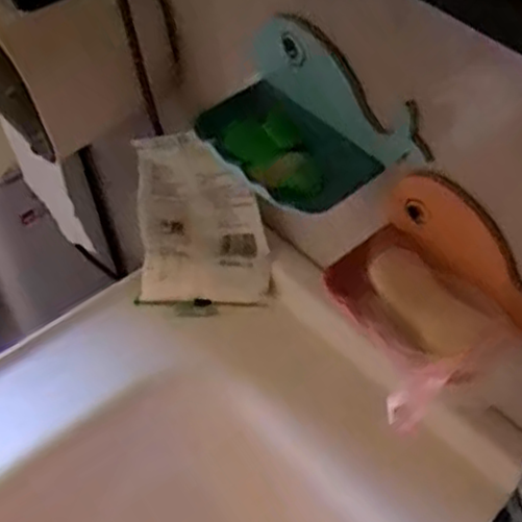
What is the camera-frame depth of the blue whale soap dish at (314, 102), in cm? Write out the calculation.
Edge pixels: (258, 31), (430, 161)
True size across the view: about 14.0 cm
Size in the image = sqrt((430 - 258)^2 + (161 - 31)^2) = 216 px
Focal length: about 740 px
Depth = focal length * true size / size in the image = 740 * 14.0 / 216 = 48.0 cm
